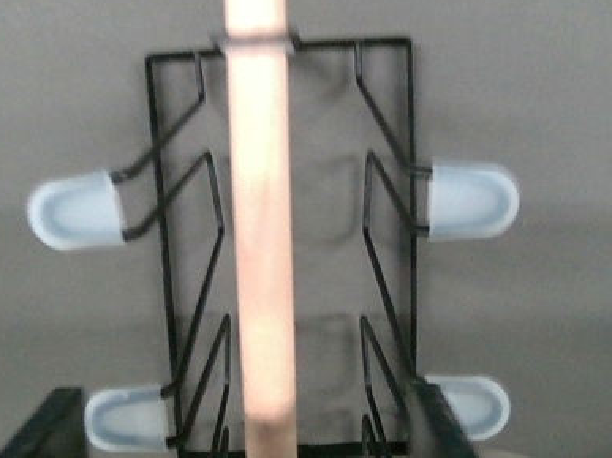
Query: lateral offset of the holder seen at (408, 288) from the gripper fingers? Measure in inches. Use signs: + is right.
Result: 3.0
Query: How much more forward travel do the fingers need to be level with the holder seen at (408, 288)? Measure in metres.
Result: 0.168
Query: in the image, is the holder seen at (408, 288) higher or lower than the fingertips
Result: higher
